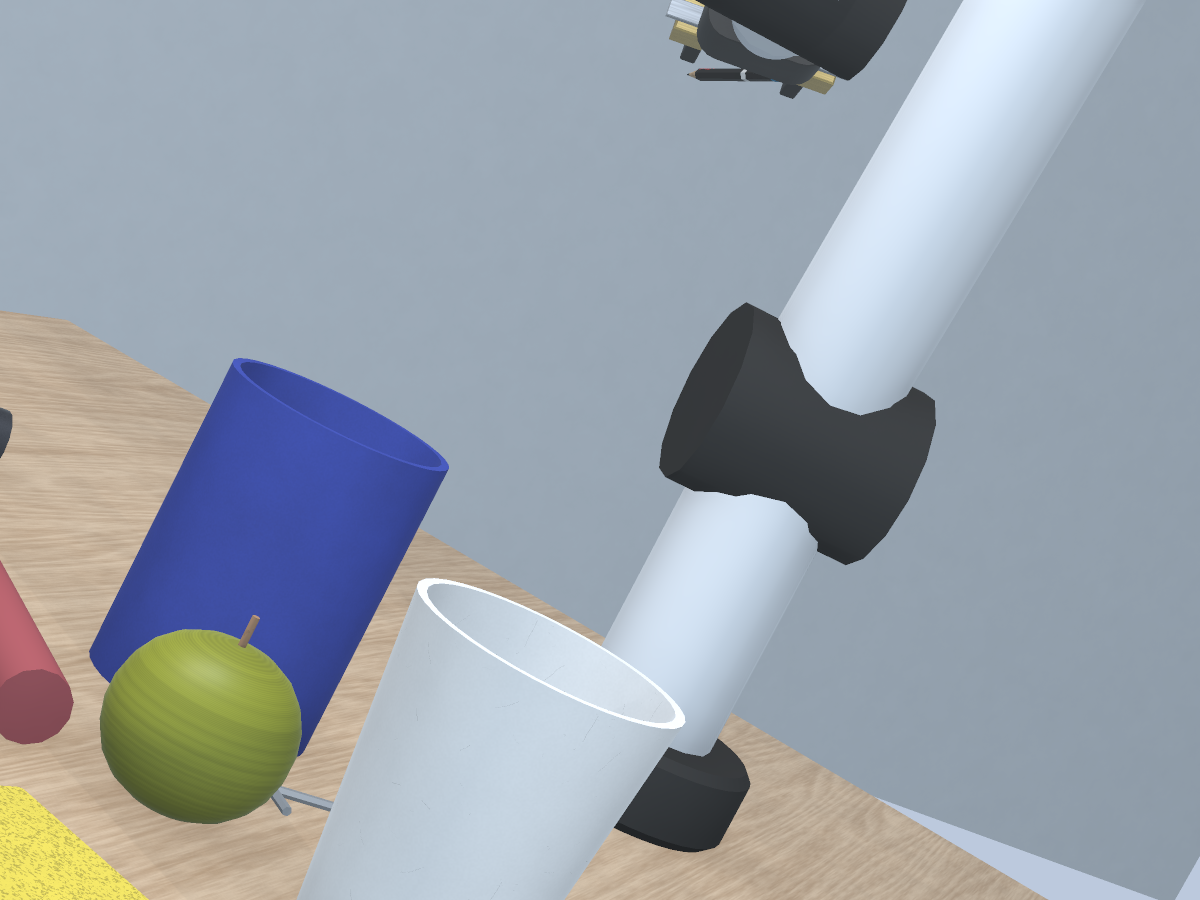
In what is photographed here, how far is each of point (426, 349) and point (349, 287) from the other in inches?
8.26

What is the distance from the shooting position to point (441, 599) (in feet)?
2.236

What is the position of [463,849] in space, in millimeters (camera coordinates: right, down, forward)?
(-35, 103, 636)

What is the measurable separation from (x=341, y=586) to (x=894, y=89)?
4301mm

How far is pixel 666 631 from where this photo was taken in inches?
38.94

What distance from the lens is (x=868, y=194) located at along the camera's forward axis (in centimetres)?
96.0

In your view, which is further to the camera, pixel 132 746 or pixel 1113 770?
pixel 1113 770

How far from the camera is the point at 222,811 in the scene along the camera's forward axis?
2.411ft

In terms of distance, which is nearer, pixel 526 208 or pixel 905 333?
pixel 905 333

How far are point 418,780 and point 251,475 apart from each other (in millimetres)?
213

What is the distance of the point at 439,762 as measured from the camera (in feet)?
2.082

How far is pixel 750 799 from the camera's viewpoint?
3.732 feet

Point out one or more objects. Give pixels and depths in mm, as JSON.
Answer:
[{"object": "mug", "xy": [278, 530], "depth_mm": 822}]

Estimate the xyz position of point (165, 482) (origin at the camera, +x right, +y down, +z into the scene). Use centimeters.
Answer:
(-20.5, 1.5, 116.1)

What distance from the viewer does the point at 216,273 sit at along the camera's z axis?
4.537 meters

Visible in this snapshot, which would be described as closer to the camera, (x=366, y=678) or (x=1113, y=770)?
(x=366, y=678)

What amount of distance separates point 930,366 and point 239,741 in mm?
4635

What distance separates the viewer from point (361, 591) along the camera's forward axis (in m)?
0.843
